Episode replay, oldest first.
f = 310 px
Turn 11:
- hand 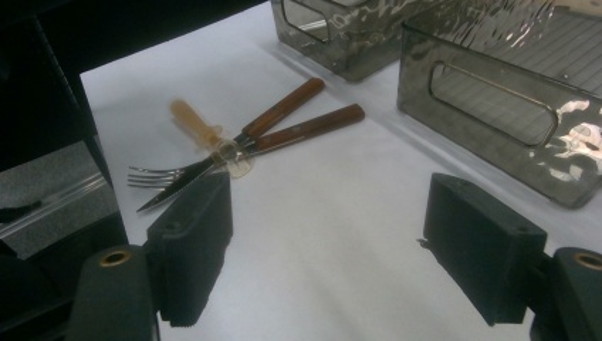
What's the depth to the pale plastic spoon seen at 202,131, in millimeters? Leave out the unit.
282
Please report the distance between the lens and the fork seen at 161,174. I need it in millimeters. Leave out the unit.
265
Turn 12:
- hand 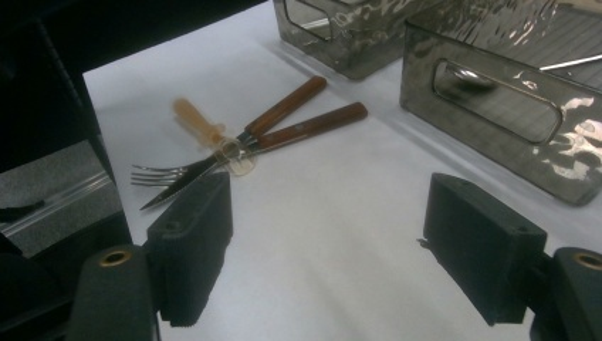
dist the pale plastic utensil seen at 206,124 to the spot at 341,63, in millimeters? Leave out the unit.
146
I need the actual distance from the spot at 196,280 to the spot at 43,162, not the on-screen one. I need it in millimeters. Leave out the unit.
1597
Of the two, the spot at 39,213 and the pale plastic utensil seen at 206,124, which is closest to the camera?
pale plastic utensil seen at 206,124
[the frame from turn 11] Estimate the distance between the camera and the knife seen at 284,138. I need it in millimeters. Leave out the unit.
262
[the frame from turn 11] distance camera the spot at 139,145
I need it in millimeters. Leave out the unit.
297
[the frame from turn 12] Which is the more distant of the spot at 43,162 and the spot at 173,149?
spot at 43,162
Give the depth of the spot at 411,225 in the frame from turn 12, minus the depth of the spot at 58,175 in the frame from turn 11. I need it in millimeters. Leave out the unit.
-1003
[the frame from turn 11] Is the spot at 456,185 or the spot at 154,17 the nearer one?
spot at 456,185
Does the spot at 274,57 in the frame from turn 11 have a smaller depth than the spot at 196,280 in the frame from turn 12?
no
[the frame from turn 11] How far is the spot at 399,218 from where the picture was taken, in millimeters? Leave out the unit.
206
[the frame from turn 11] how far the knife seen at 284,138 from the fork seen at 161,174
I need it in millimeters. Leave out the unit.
111
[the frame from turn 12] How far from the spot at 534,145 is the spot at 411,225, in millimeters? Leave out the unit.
89
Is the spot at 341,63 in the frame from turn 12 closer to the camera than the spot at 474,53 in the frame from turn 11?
no
